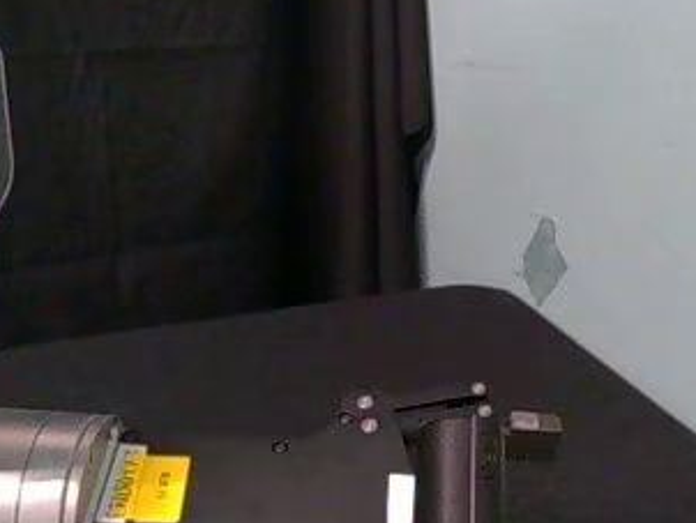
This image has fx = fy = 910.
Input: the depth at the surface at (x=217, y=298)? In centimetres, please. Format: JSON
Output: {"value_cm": 103.7}
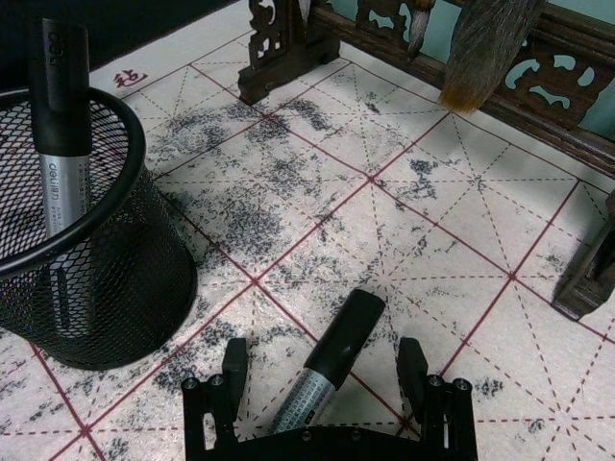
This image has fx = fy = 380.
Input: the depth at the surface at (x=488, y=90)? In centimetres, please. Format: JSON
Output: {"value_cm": 18.1}
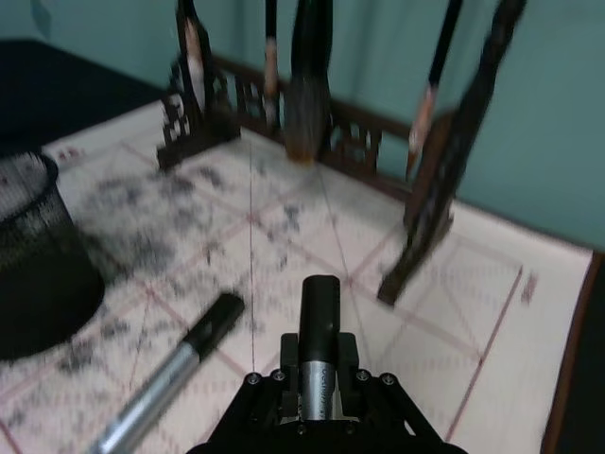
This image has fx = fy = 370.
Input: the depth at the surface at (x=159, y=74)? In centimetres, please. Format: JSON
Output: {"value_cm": 52.9}
